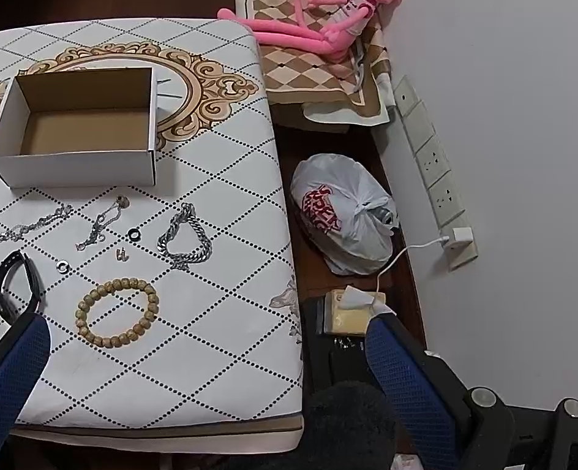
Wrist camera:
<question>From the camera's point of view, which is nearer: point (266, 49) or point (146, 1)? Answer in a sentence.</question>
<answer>Point (266, 49) and point (146, 1) differ in depth, and the closer of them is point (266, 49).</answer>
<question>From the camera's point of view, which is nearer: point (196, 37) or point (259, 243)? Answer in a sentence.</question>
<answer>Point (196, 37) and point (259, 243) differ in depth, and the closer of them is point (259, 243).</answer>
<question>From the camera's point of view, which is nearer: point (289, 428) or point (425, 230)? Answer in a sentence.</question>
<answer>Point (289, 428) and point (425, 230) differ in depth, and the closer of them is point (289, 428).</answer>
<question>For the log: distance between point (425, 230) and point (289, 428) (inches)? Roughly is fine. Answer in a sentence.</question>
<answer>Point (425, 230) and point (289, 428) sit about 23 inches from each other.</answer>
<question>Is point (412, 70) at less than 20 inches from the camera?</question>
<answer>No</answer>
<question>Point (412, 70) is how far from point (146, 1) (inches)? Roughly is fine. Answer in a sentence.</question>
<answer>Taking depth into account, point (146, 1) and point (412, 70) are 39 inches apart.</answer>
